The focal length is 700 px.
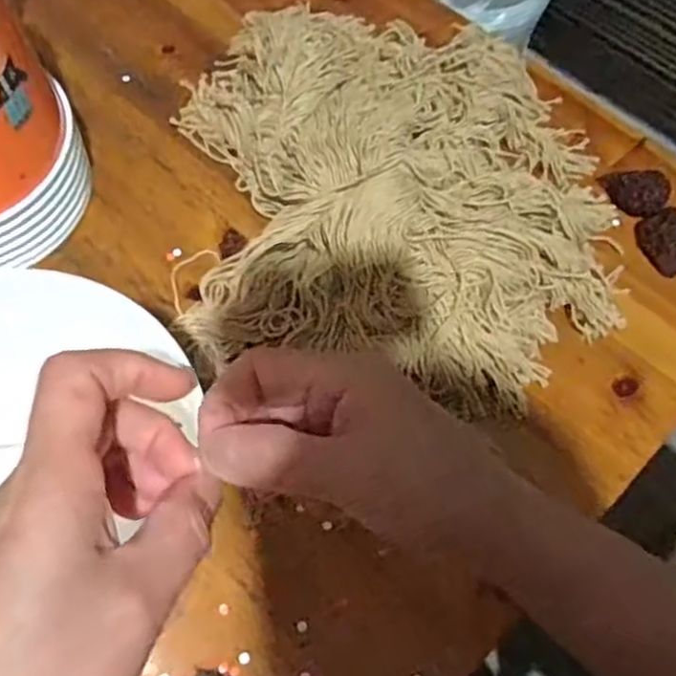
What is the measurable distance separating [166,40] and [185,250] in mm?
203

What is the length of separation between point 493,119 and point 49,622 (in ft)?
1.37

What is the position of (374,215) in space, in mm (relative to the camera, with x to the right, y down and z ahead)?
(21, -71, 411)

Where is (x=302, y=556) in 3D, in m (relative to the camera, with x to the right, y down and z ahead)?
(-0.019, 0.116, 0.372)

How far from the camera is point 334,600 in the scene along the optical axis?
14.31 inches

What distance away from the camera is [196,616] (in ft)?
1.18

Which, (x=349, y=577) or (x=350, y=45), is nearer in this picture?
(x=349, y=577)

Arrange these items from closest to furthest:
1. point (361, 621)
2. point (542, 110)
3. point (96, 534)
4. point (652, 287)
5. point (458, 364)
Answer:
point (96, 534)
point (361, 621)
point (458, 364)
point (652, 287)
point (542, 110)

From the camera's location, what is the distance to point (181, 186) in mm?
489

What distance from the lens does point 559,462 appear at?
40.5 centimetres

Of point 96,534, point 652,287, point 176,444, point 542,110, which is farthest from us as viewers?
point 542,110

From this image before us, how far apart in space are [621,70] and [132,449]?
5.303ft

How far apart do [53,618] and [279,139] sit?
34.2cm

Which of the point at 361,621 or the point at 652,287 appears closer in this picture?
the point at 361,621

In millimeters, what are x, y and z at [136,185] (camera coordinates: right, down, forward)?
(-139, -106, 488)

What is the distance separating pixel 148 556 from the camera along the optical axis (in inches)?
8.12

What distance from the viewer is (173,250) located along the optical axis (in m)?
0.46

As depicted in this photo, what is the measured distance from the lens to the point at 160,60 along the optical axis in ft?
1.80

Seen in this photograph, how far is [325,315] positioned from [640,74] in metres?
1.41

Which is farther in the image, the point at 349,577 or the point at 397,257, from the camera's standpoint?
the point at 397,257

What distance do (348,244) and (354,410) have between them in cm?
18.2

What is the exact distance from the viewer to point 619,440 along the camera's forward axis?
1.358 ft

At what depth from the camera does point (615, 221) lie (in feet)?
1.58
